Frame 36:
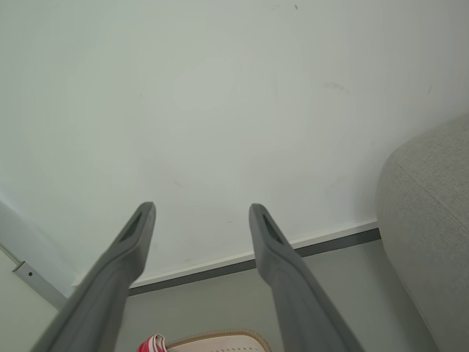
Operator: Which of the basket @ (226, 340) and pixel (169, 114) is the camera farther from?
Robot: pixel (169, 114)
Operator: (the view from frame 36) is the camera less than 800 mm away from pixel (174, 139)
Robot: Yes
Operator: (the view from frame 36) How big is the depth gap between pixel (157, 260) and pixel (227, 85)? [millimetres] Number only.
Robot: 273
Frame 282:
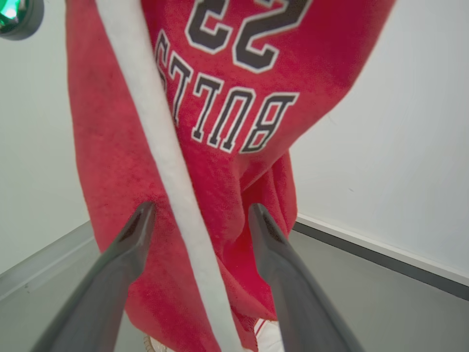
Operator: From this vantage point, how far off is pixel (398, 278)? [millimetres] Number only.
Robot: 592
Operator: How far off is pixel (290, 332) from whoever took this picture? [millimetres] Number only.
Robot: 62
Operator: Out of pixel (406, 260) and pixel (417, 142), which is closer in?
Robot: pixel (417, 142)
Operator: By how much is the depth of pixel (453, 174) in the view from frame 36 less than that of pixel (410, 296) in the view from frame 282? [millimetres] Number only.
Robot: 236
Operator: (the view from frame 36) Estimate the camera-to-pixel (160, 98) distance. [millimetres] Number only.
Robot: 543
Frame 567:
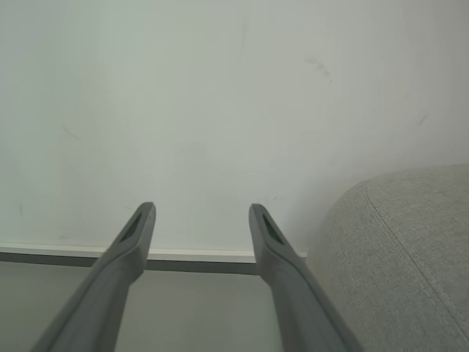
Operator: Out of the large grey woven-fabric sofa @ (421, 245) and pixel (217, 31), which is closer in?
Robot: large grey woven-fabric sofa @ (421, 245)
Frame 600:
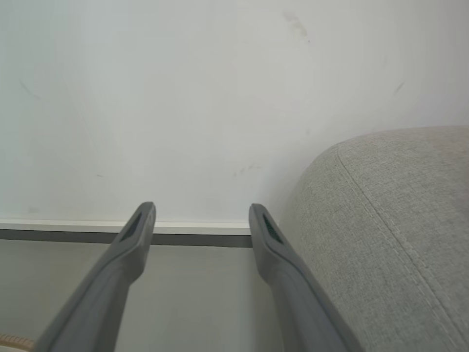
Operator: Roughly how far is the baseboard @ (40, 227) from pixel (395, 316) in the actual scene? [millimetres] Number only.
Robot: 664
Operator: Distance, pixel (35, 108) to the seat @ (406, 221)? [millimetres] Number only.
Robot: 518
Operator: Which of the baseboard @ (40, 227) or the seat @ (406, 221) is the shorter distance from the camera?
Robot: seat
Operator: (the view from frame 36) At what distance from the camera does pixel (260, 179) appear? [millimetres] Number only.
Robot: 622
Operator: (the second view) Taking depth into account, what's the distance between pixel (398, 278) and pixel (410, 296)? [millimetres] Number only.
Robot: 50
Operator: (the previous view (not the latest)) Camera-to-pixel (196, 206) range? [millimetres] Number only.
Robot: 474
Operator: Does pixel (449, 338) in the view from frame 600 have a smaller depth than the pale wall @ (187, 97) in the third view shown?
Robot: Yes
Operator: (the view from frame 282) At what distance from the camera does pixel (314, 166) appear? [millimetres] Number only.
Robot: 650
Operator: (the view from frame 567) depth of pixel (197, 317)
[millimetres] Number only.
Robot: 462
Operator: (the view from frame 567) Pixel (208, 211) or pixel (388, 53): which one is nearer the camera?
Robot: pixel (388, 53)
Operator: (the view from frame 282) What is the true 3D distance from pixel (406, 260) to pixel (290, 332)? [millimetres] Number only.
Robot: 682
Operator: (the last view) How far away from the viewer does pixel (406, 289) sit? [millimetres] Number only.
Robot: 137
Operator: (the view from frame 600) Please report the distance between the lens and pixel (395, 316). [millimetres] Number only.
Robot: 132
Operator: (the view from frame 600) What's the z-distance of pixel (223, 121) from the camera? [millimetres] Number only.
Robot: 397
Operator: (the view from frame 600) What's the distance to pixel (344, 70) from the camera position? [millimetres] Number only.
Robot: 363
